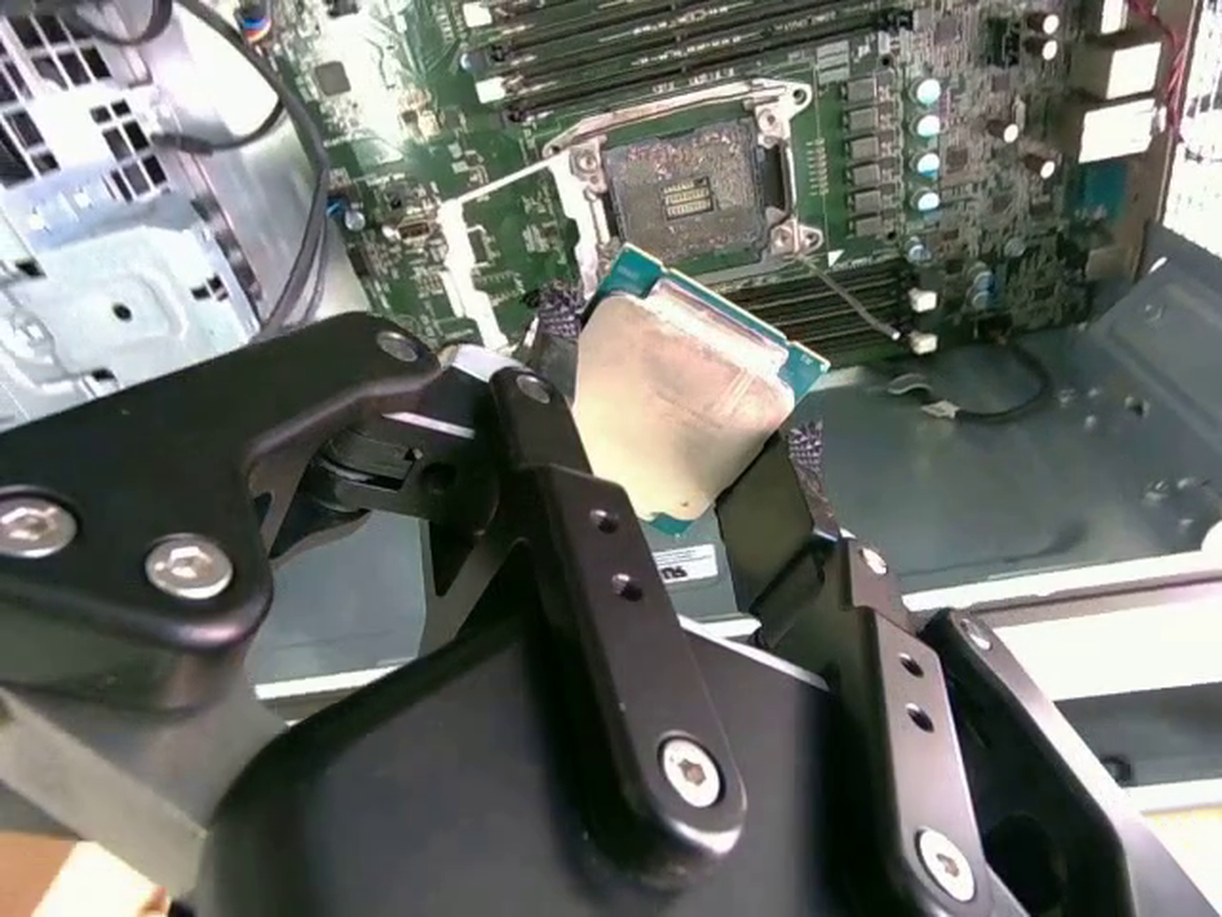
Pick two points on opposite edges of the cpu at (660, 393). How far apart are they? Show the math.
Actual size ~ 4.2 cm
Edges: (577, 341), (756, 453)
Apparent size = sqrt((756 - 577)**2 + (453 - 341)**2) = 211 px
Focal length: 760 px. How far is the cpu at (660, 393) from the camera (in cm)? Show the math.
Distance = focal length * actual size / apparent size = 760 * 4.2 / 211 = 15.1 cm
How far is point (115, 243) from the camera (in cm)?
23.4
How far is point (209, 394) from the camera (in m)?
0.078
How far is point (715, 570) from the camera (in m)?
0.262
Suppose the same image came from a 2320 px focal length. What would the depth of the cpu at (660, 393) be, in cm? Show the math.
Distance = focal length * actual size / apparent size = 2320 * 4.2 / 211 = 46.2 cm
